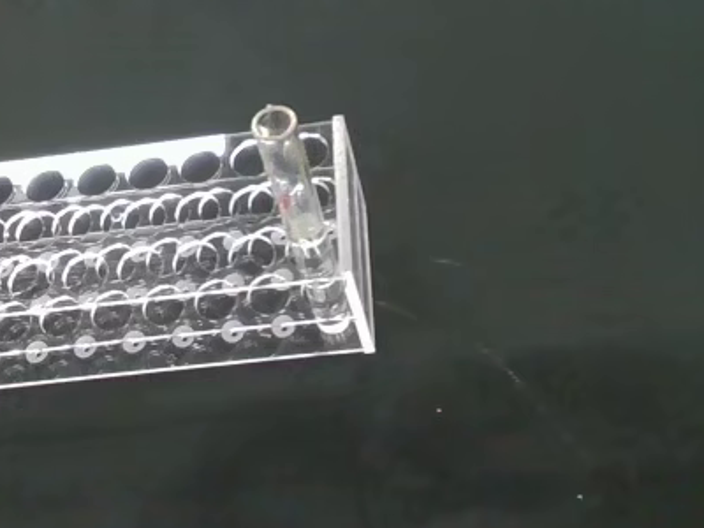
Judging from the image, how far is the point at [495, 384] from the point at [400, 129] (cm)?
Approximately 14.8 centimetres.
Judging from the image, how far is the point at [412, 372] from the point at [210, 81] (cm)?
Approximately 20.9 centimetres.
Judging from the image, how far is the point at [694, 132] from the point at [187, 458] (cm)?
Approximately 28.2 centimetres.
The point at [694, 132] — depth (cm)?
52.1 centimetres, roughly.
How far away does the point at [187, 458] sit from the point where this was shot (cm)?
Roughly 47.0 centimetres from the viewpoint.
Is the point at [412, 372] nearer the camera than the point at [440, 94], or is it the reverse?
The point at [412, 372].
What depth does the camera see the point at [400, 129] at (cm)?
I'd estimate 54.6 centimetres.
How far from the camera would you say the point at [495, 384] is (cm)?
Depth: 46.8 centimetres.
